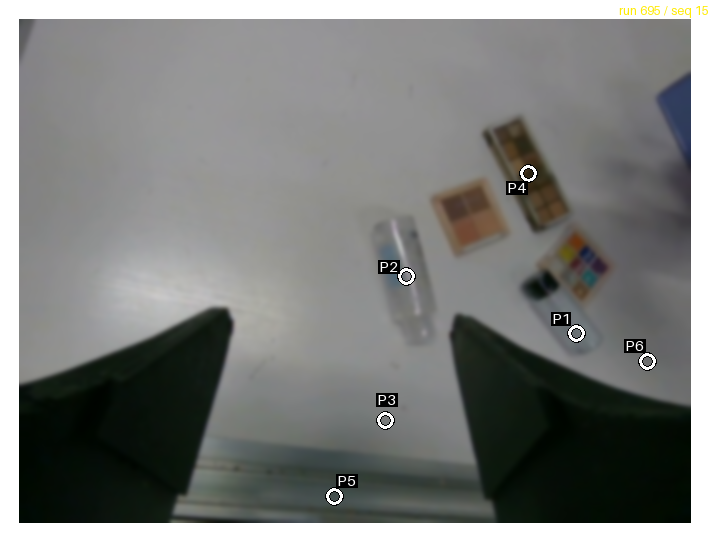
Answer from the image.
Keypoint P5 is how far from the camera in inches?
14.5 in.
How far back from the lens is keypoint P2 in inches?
14.9 in.
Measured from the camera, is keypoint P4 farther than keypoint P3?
Yes.
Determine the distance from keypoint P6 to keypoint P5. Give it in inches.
14.6 in.
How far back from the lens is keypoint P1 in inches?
16.3 in.
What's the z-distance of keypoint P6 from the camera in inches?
17.9 in.
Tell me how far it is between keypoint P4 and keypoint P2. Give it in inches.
8.0 in.
